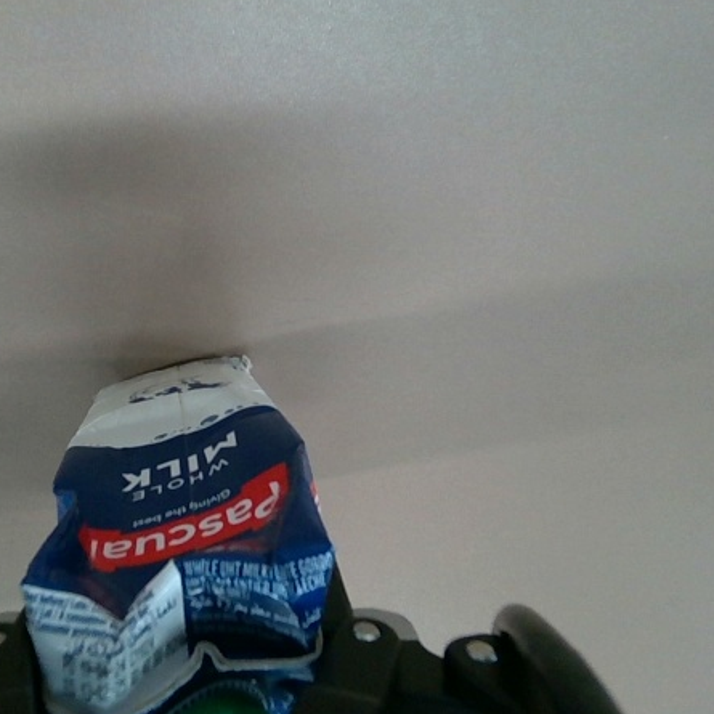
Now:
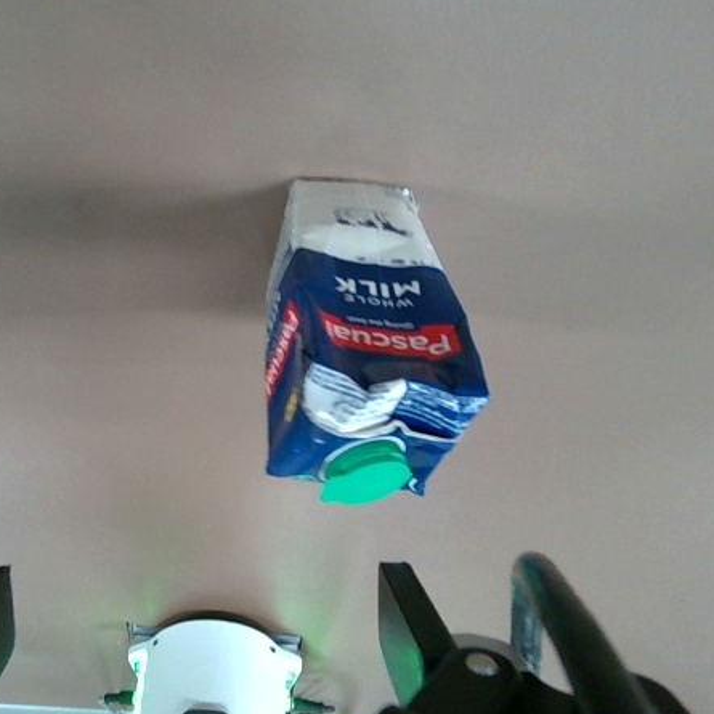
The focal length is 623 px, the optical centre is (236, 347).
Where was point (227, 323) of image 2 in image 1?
hidden
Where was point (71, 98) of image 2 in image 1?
out of view
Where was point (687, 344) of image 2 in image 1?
[612, 509]
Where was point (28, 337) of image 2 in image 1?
out of view
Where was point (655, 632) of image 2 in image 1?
out of view
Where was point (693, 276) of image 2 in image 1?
[592, 430]
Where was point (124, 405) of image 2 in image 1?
out of view
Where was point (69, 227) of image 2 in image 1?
out of view
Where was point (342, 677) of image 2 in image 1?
out of view
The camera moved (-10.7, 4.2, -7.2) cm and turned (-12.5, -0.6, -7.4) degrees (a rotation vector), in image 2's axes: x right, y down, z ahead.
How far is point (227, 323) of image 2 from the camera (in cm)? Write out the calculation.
Match in image 1: hidden, so can't triangulate
Depth by eye ≈ 43.3 cm
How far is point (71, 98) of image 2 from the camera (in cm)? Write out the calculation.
Match in image 1: out of view, so can't triangulate
Depth by eye ≈ 35.1 cm
